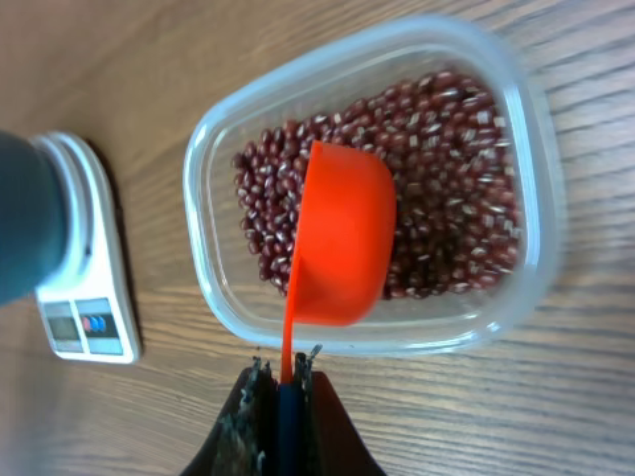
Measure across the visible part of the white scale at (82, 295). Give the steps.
Physical span ≈ 21.5 cm
Opposite edges: (54, 133), (95, 359)
Span in the image = √((95 − 54)² + (359 − 133)²) = 230 px
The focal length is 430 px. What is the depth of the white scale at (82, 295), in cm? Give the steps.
Distance = focal length × physical span / span in the image = 430 × 21.5 / 230 = 40.2 cm
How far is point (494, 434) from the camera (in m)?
0.208
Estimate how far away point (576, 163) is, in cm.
17.8
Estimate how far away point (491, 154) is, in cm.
16.4
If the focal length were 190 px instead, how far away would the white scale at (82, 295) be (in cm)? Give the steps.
Distance = focal length × physical span / span in the image = 190 × 21.5 / 230 = 17.8 cm
